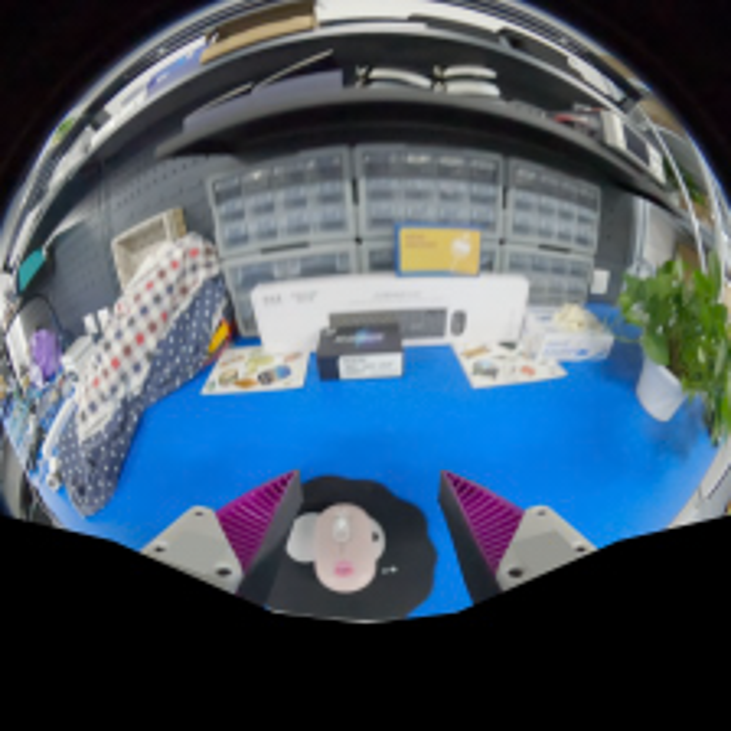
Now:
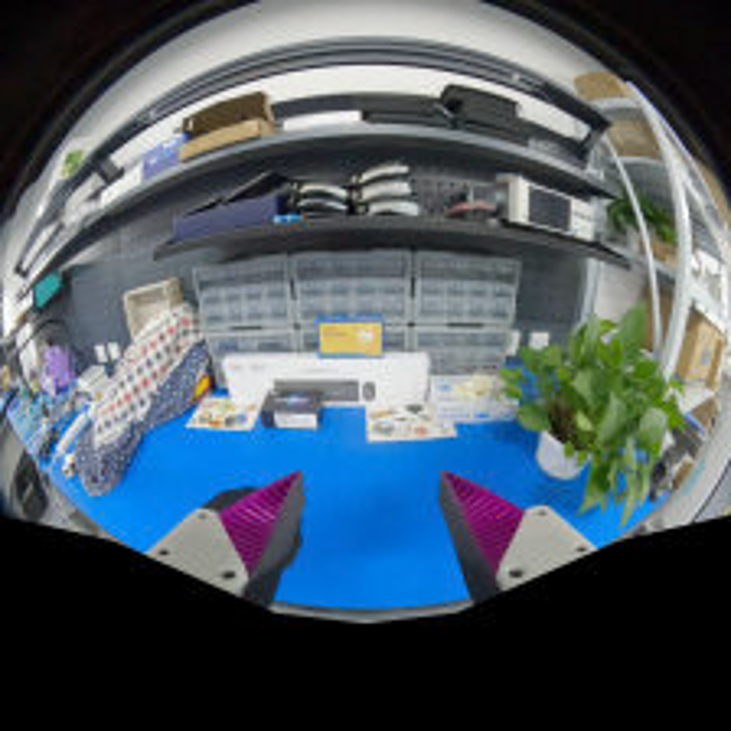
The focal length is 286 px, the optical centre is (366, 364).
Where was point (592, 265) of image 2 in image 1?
[640, 211]
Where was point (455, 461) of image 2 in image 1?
[577, 405]
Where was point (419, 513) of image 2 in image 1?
[568, 474]
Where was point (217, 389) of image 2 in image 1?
[240, 339]
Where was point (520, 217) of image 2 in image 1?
[618, 141]
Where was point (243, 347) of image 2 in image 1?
[278, 275]
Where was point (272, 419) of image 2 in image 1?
[335, 367]
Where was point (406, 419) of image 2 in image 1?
[505, 357]
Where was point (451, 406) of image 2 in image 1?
[557, 339]
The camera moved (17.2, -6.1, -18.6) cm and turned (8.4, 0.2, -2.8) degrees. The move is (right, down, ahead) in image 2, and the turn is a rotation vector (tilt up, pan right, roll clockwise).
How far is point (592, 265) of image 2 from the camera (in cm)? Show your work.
Match in image 1: (640, 211)
Lens distortion: too large to triangulate
Depth by eye ~ 72.3 cm
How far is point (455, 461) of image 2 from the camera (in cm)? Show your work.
Match in image 1: (577, 405)
Lens distortion: too large to triangulate
Depth by eye ~ 56.0 cm
